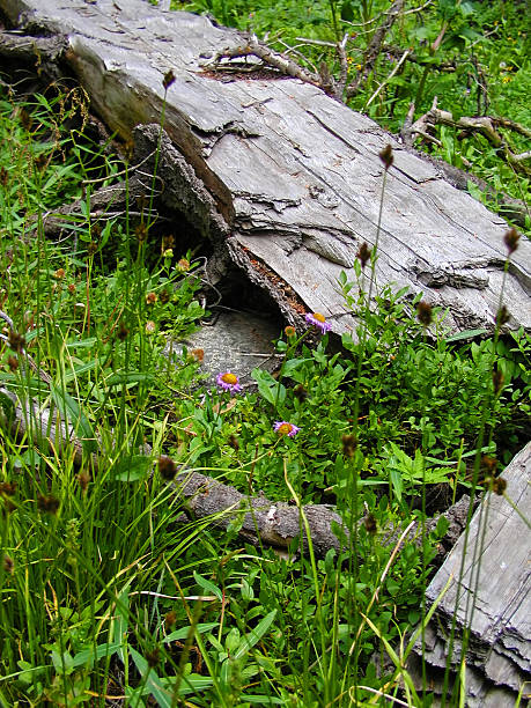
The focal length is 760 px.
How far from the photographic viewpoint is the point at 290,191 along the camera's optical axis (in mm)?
2984

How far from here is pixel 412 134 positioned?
4.07 meters

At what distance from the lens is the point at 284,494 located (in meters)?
2.16

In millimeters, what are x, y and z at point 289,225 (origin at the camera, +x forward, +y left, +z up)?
(2834, -91, 481)

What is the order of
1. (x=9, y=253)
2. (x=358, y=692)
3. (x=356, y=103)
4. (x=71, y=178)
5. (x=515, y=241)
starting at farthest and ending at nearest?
(x=356, y=103) > (x=71, y=178) > (x=9, y=253) > (x=358, y=692) > (x=515, y=241)

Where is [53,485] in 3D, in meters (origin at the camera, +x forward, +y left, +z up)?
(1.82, 0.51, -0.31)

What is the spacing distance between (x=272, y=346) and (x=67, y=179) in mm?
1605

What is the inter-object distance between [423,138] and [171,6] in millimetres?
2619

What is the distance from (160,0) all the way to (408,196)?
8.81ft

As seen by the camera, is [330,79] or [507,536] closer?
[507,536]

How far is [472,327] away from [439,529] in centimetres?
96

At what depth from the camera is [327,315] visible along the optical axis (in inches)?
102

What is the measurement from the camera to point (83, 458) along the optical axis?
1.79 meters

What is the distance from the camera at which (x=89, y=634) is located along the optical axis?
168cm

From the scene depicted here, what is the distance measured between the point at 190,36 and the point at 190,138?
1365mm

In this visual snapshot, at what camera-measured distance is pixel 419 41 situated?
496cm

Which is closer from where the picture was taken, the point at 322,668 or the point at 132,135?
the point at 322,668

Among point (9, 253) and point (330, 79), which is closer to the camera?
point (9, 253)

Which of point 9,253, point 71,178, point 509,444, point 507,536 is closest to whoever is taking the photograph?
point 507,536

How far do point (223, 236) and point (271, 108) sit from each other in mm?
895

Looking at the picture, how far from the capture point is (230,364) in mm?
2846

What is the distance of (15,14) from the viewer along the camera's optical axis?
465 cm

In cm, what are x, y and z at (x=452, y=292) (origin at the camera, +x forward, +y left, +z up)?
(266, -65, 22)
